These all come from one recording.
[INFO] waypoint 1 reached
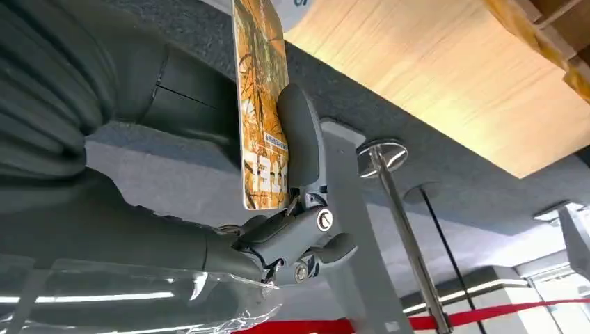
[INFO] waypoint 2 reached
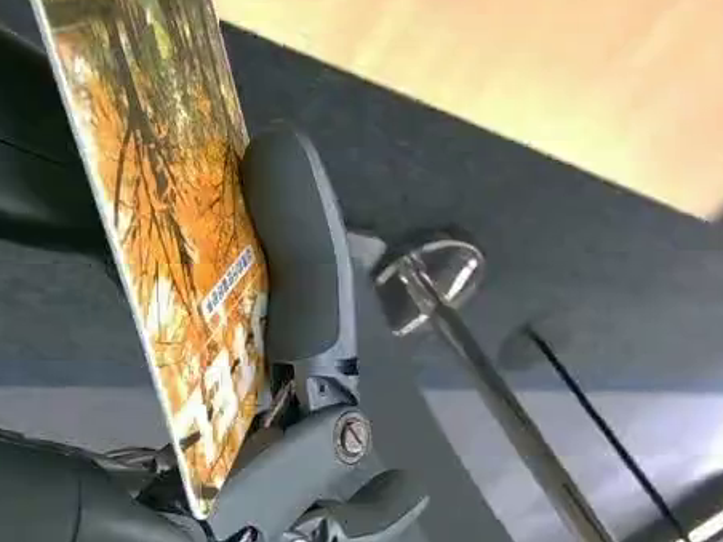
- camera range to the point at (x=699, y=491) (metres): 5.16
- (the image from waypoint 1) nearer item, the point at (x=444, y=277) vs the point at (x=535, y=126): point at (x=535, y=126)
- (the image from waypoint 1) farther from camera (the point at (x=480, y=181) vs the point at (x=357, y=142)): point at (x=480, y=181)
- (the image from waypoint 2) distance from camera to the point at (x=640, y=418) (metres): 3.49
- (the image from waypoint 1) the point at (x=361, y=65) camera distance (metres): 0.26
